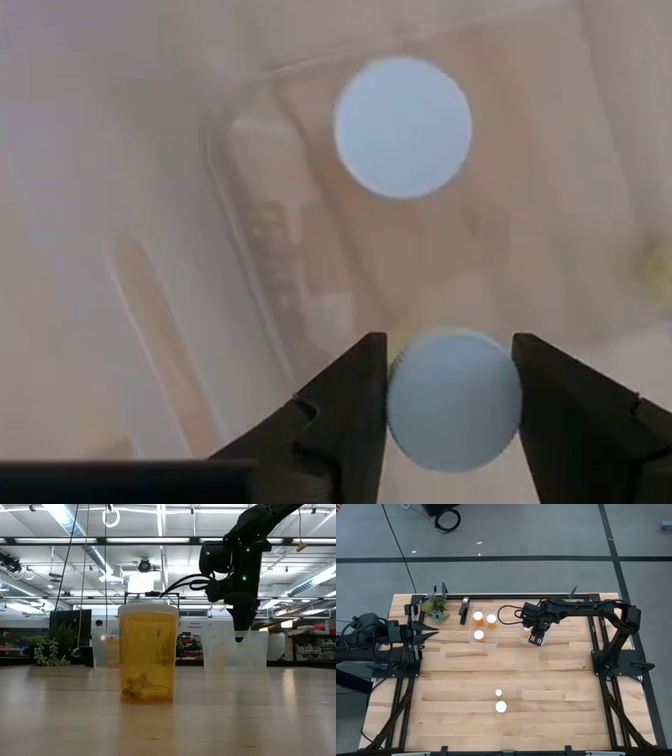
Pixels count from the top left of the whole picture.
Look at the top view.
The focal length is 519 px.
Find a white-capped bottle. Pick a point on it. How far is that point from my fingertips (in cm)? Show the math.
Where the fingertips would meet: at (459, 353), depth ≈ 10.9 cm
White-capped bottle: at (453, 400), depth ≈ 9.1 cm
Ahead = object depth - fingertip depth = 9.1 - 10.9 = -1.8 cm
Right of the fingertips ≈ -0.3 cm
Down from the fingertips ≈ 0.5 cm
Distance = sqrt(ahead^2 + right^2 + down^2) = sqrt((-1.8)^2 + (-0.3)^2 + 0.5^2) = 1.9 cm
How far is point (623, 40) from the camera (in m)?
0.17
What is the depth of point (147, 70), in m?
0.15
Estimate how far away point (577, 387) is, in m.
0.08
